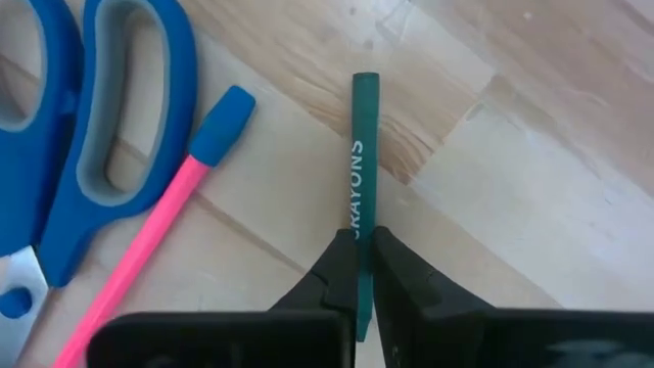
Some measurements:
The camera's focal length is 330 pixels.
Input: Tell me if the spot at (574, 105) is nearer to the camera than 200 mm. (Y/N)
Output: Y.
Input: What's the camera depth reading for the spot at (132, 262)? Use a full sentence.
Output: In this image, the depth of the spot at (132, 262) is roughly 105 mm.
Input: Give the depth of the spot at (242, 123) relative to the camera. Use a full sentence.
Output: The camera is separated from the spot at (242, 123) by 96 mm.
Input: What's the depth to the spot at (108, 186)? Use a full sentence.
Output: From the viewpoint of this photo, the spot at (108, 186) is 103 mm away.
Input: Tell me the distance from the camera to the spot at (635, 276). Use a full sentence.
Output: The distance from the camera to the spot at (635, 276) is 105 mm.
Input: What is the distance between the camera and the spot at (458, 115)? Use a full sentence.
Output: Along the camera's viewing axis, the spot at (458, 115) is 95 mm out.
